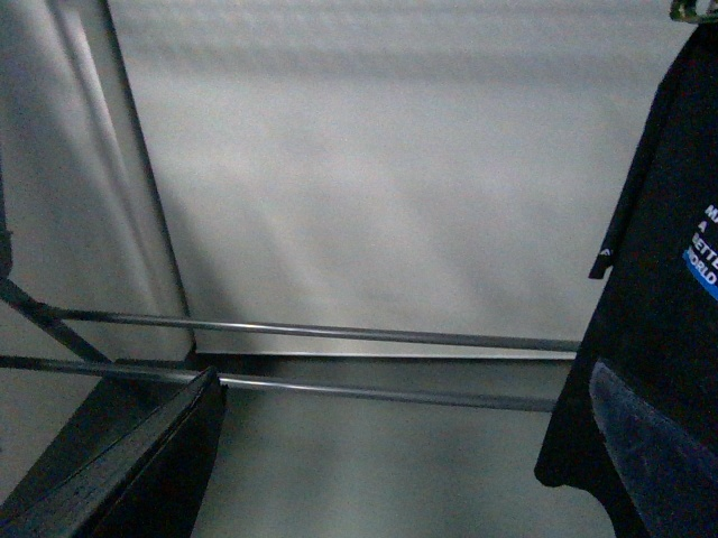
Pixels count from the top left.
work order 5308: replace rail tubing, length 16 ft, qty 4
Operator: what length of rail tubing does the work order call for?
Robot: 16 ft
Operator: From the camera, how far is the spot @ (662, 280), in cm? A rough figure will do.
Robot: 53
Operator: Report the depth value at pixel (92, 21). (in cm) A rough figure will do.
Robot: 95
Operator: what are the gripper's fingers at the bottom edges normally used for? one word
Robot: grasping
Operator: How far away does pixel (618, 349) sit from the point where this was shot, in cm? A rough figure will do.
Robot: 60
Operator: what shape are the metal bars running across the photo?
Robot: long, thin and straight
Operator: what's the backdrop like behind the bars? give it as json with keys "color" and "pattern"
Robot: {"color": "whitish grey", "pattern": "plain"}
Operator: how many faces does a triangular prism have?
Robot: five faces
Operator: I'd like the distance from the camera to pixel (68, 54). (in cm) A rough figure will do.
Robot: 97
